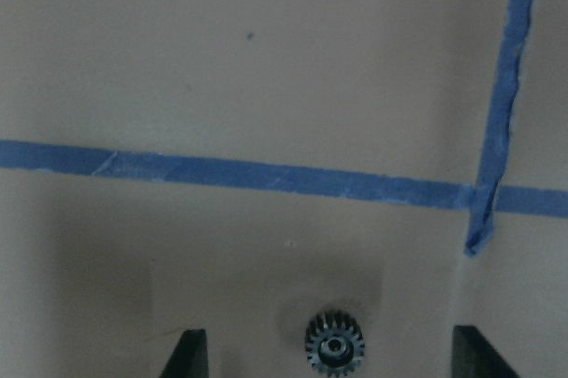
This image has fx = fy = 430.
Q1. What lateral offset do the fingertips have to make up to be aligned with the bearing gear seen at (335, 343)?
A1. 0.3cm right

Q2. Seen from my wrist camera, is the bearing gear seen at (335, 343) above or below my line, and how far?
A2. 0.2cm down

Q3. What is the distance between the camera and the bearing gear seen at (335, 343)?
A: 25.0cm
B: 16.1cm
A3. B

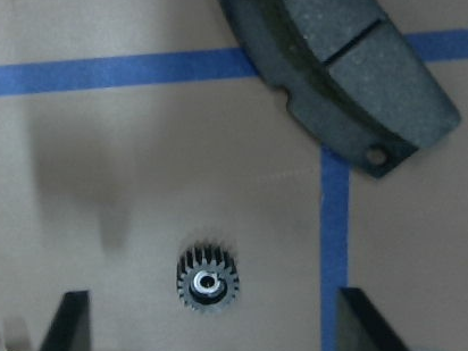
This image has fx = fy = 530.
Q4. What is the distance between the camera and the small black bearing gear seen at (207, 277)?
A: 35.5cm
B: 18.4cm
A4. B

